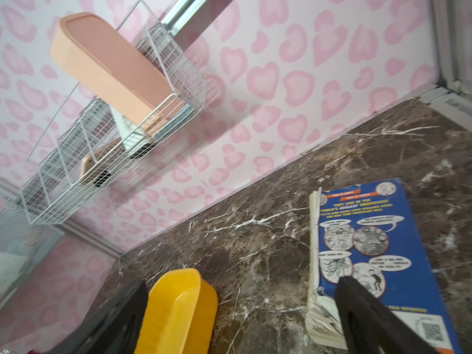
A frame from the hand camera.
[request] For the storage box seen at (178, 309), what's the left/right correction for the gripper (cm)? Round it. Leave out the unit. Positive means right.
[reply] -13
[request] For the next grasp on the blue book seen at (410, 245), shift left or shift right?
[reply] right
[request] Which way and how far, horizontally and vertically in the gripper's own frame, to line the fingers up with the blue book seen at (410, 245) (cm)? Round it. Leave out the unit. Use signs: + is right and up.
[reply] (20, -8)
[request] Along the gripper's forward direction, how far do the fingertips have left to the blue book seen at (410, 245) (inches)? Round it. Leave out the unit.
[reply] 4
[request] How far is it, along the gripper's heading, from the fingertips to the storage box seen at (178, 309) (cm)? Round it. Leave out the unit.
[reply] 20
